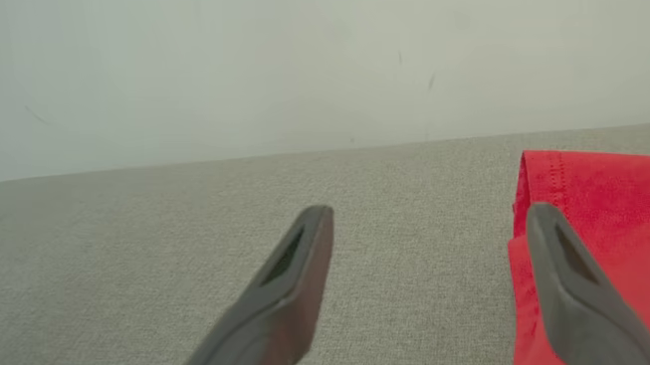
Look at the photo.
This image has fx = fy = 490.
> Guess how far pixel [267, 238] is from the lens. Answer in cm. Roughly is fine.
around 35 centimetres
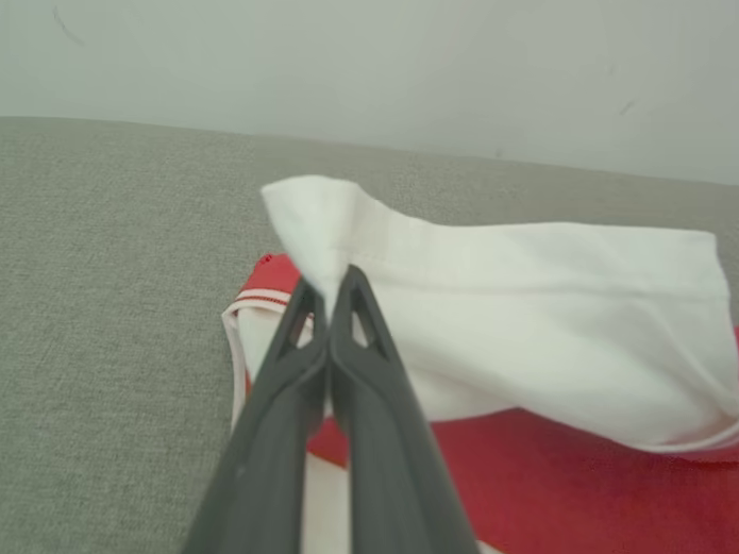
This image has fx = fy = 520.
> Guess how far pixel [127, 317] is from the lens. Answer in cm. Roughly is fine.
around 21 centimetres
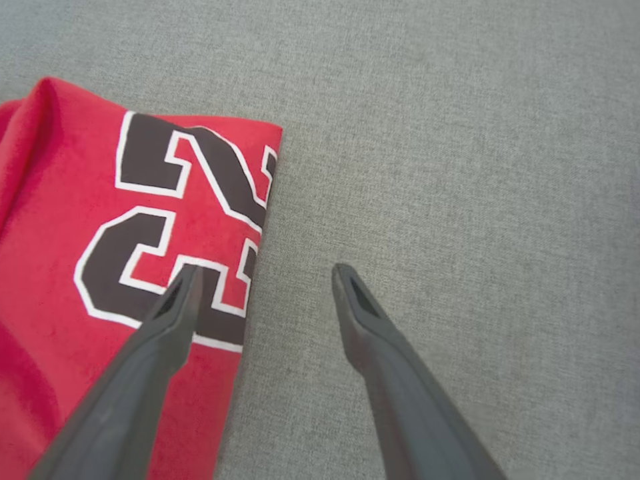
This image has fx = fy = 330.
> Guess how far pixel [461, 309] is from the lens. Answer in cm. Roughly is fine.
around 14 centimetres
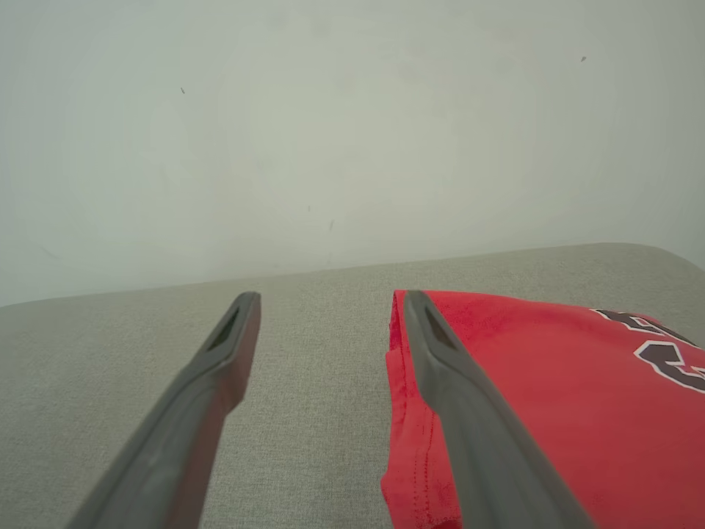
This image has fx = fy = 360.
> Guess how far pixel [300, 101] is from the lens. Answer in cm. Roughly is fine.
around 52 centimetres
